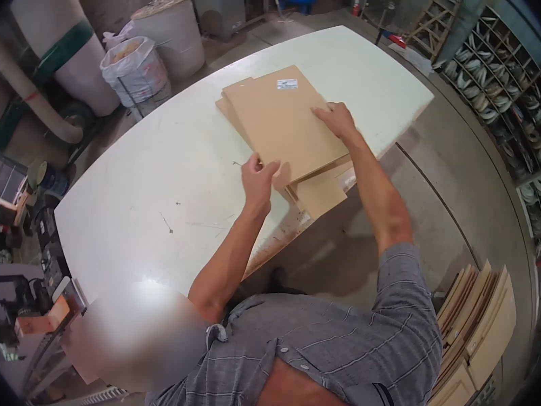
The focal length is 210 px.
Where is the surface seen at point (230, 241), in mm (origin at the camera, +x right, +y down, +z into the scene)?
(-80, 78, 408)

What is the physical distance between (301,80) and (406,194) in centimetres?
162.9

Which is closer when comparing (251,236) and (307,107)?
(251,236)

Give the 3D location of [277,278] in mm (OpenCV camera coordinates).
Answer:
(49, 560, 1475)

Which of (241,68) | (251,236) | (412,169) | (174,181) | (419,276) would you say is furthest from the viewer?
(412,169)

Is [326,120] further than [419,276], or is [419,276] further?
[326,120]

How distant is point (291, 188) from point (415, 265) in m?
0.359

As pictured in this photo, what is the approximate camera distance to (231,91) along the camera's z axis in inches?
23.77

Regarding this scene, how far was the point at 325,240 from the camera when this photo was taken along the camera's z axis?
156.0 centimetres

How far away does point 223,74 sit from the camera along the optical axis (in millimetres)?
788

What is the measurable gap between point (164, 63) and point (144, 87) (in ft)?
0.955

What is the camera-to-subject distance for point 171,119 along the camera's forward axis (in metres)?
0.704

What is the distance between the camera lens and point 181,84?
1756 millimetres

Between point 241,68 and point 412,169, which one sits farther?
point 412,169

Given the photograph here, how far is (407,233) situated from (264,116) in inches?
18.47

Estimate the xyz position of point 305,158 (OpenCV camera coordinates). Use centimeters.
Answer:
(8.9, -11.2, 51.7)

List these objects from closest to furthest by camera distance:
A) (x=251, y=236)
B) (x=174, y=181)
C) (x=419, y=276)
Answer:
(x=419, y=276), (x=251, y=236), (x=174, y=181)

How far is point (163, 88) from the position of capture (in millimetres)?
1568

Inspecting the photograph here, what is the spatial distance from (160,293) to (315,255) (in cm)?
120.4

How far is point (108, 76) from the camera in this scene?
3.678 ft

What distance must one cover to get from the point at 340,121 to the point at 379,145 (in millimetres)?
364

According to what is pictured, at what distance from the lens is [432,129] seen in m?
1.728

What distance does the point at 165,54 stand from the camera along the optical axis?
1.368 m
